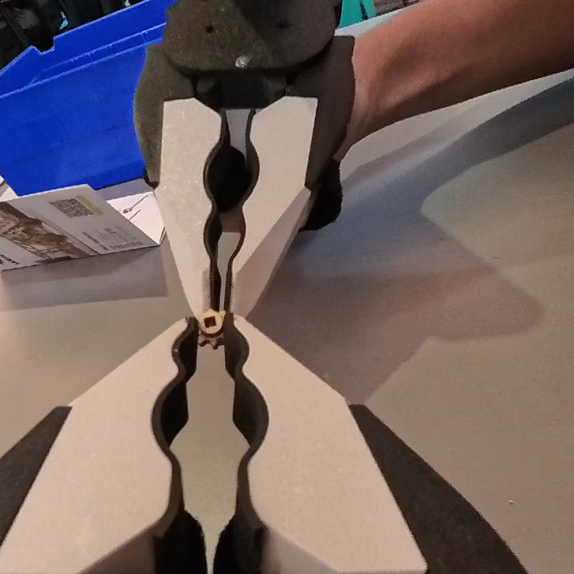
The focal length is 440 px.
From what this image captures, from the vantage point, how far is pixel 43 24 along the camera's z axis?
2862mm

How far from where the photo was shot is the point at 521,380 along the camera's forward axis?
0.197 metres

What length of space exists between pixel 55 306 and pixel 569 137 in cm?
36.0

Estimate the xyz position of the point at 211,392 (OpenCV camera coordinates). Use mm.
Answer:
(-41, 57, 219)

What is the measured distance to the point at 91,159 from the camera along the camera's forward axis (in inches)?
16.80

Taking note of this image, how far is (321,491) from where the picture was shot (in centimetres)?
7.3

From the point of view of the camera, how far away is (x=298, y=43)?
0.202m

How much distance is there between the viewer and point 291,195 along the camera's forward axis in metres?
0.177

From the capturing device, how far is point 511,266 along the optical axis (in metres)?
0.250

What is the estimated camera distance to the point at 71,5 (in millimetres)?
1943

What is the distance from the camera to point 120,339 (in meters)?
0.265

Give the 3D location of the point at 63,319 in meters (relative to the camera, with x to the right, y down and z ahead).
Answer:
(-0.164, 0.025, 0.295)

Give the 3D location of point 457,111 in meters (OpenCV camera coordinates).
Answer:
(0.120, -0.123, 0.387)
